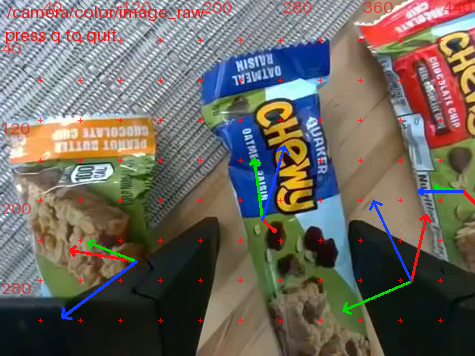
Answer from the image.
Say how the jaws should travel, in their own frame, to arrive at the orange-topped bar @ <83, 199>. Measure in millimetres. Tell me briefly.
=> About 52 millimetres left, 26 millimetres up and 27 millimetres back.
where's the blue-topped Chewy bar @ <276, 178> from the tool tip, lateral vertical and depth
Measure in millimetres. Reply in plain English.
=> 5 millimetres left, 28 millimetres up and 18 millimetres back, relative to the hand.
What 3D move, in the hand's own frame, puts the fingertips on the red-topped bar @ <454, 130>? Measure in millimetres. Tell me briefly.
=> About 47 millimetres right, 38 millimetres up and 3 millimetres back.
